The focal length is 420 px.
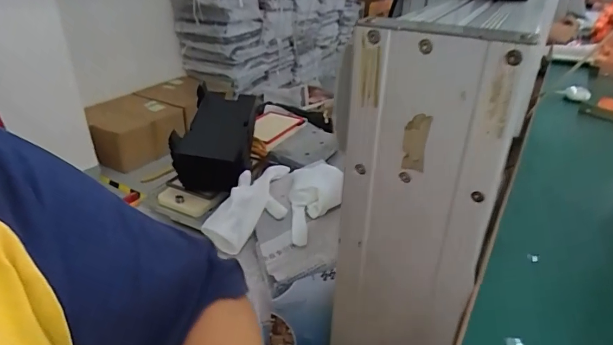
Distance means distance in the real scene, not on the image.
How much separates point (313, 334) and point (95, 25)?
58.47 inches

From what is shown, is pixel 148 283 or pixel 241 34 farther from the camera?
pixel 241 34

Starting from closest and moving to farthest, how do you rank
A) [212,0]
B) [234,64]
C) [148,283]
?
[148,283]
[212,0]
[234,64]

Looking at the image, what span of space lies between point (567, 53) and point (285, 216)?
3.312 ft

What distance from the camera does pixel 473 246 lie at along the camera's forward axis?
29.7 centimetres

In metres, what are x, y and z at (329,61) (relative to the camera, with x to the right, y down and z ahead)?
(0.127, -0.630, 2.359)

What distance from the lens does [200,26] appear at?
1.95 metres

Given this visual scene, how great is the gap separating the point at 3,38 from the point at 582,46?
79.70 inches

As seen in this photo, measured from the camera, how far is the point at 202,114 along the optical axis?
66.8 centimetres

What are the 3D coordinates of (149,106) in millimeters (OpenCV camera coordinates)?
(-718, -302, 1914)

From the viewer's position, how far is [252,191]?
57.2cm

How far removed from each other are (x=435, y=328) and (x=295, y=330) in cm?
14.1

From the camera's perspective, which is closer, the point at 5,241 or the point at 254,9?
the point at 5,241

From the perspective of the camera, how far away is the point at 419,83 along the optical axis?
0.27m

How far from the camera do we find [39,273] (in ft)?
0.60

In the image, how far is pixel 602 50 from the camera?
3.312 ft

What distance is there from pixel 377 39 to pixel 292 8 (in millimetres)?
1883

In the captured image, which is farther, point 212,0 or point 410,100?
point 212,0

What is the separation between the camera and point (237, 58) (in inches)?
78.31

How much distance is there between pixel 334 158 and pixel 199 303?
51.4cm

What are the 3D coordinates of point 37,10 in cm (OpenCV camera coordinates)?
(-100.6, -60.7, 156.0)

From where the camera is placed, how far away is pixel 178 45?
210.4cm

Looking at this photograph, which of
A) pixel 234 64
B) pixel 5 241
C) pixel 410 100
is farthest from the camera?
pixel 234 64
